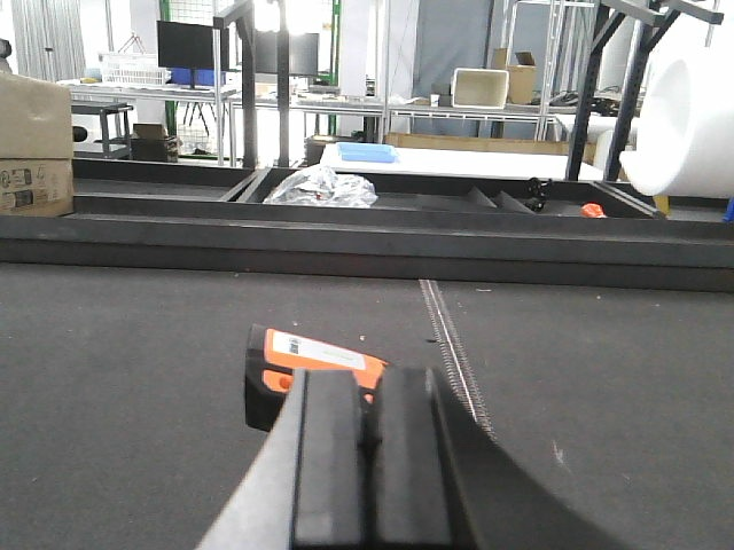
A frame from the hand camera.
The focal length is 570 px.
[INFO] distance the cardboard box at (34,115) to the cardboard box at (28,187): 12.6 cm
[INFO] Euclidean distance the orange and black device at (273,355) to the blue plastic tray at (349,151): 205.4 cm
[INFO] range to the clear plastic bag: 165.7 cm
